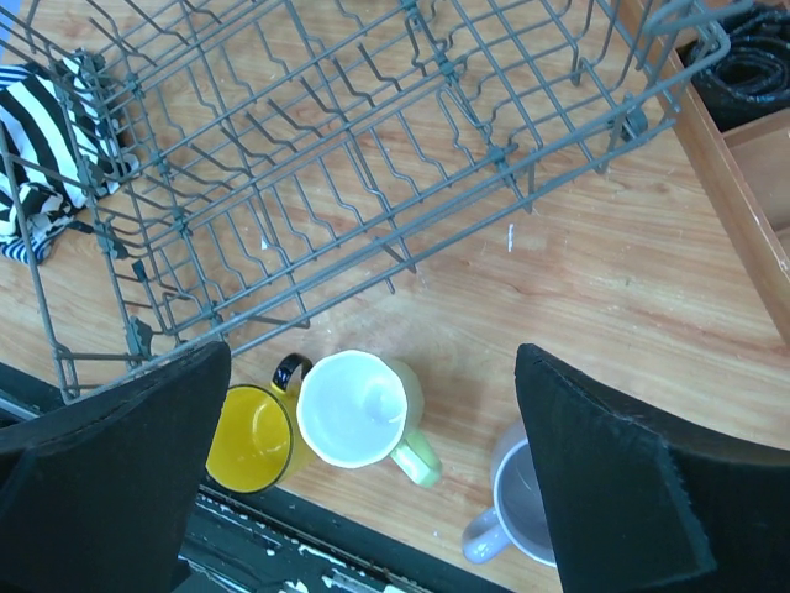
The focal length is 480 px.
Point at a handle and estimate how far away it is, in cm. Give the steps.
Location: (415, 456)
Edge pixels: (402, 440), (437, 480)
Apparent span = sqrt((437 - 402)^2 + (480 - 440)^2) = 53 px
Real span ≈ 3.8 cm
Distance from the camera = focal length * real span / apparent span = 480 * 3.8 / 53 = 34.4 cm
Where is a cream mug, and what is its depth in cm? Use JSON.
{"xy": [361, 404], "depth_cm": 42.9}
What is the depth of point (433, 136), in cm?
47.0
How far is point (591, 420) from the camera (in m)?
0.094
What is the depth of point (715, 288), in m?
0.396
